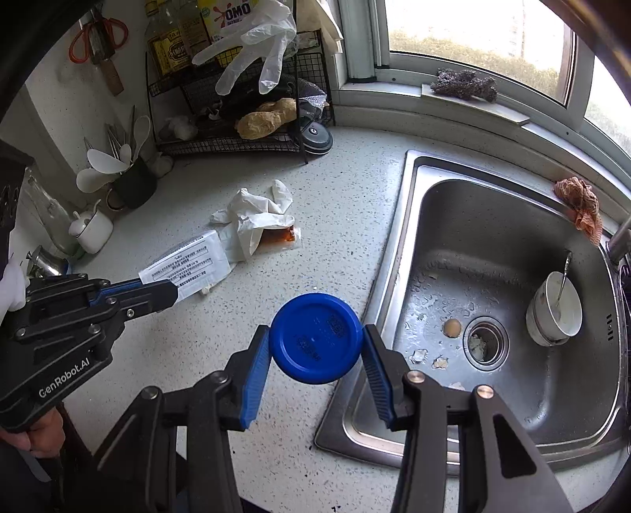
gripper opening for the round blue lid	4 cm.
